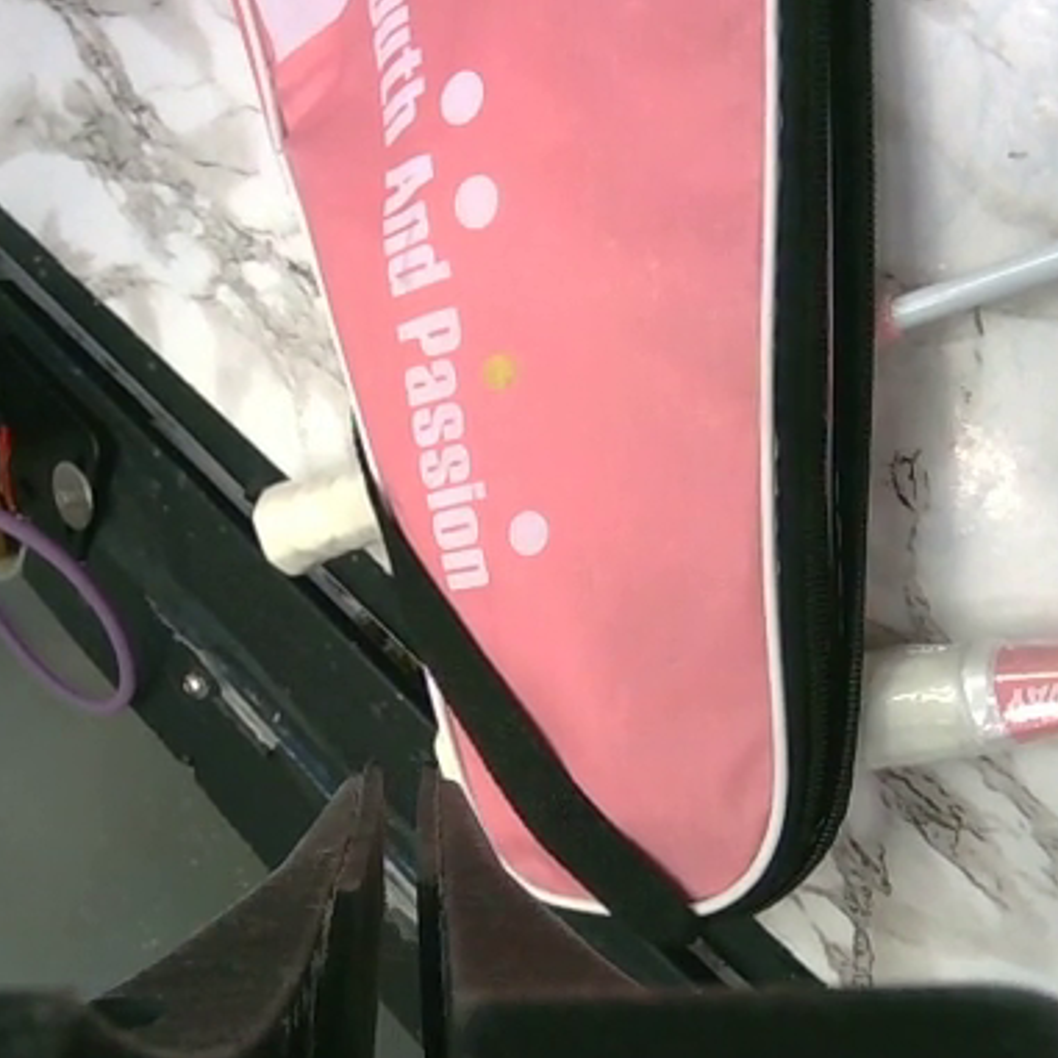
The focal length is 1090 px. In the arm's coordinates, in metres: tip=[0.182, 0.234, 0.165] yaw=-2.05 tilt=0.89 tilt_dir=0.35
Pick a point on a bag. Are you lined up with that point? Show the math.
Bag: at (584, 198)
Spot straight below the gripper: (775, 621)
Gap right in the image ≈ -0.055 m
Gap up in the image ≈ 0.085 m
Image right, in the arm's axes = (cos(yaw), sin(yaw)) = (cos(-2.05), sin(-2.05)) = (-0.461, -0.887)
Image up, in the arm's axes = (-sin(yaw), cos(yaw)) = (0.887, -0.461)
Move = gap right × image right + gap up × image up = -0.055 × (-0.461, -0.887) + 0.085 × (0.887, -0.461) = (0.101, 0.010) m
Target = tip + move = (0.182, 0.234) + (0.101, 0.010) = (0.283, 0.244) m
Distance to move = √(0.101² + 0.010²) = 0.101 m
Lined up (within 0.02 m)? 0.101 ≥ 0.02, so no
